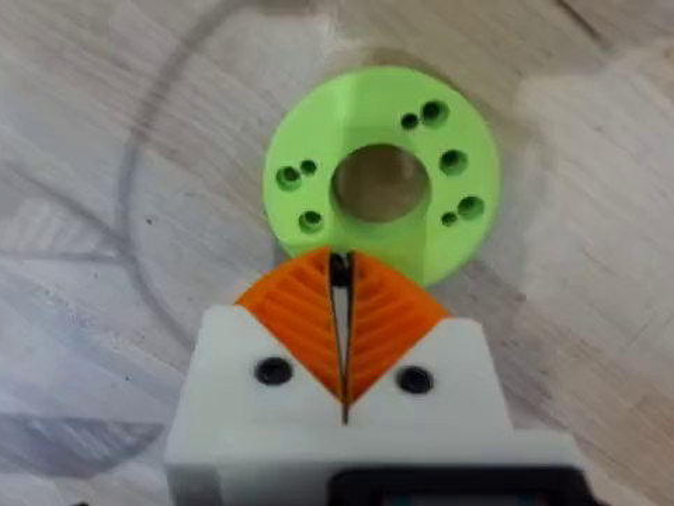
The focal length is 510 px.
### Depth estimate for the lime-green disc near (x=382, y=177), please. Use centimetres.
20.7cm

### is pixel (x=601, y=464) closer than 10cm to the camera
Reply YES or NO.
NO

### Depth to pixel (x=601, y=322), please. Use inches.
9.2in

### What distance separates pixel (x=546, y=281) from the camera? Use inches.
8.9in

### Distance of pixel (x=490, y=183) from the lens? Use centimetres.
18.9cm

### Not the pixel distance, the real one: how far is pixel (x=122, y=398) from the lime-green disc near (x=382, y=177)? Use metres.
0.175m

